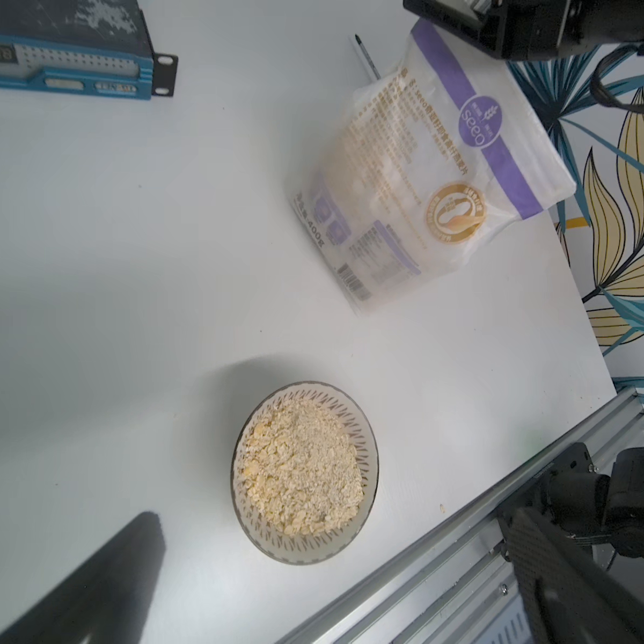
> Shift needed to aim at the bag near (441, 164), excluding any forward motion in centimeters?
right 7.5, up 6.5
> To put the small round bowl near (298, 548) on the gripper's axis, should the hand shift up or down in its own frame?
down
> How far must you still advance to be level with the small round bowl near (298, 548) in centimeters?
9.3
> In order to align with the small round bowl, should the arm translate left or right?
left
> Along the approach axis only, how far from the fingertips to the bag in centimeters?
21.0
